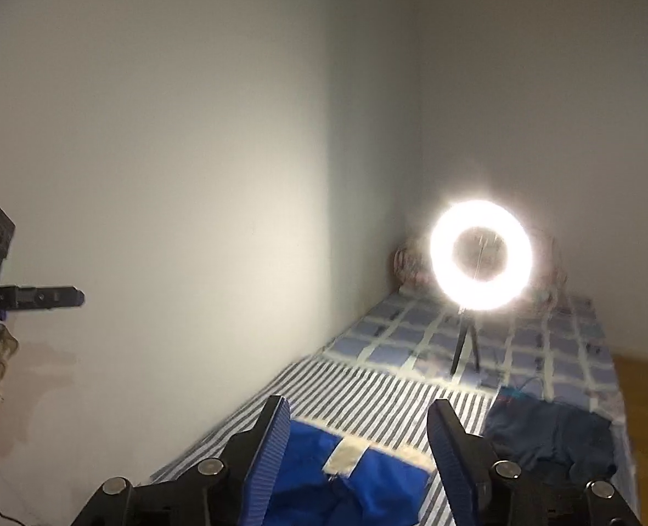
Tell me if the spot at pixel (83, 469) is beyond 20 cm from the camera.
Yes

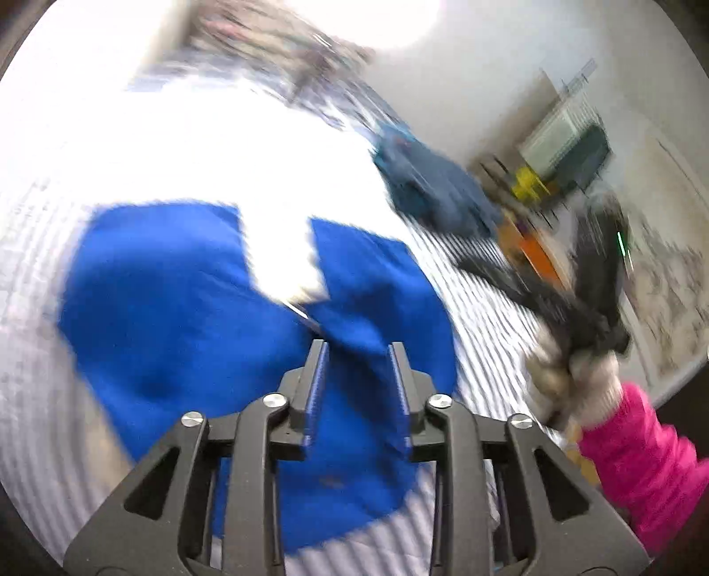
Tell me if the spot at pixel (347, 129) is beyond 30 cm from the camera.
Yes

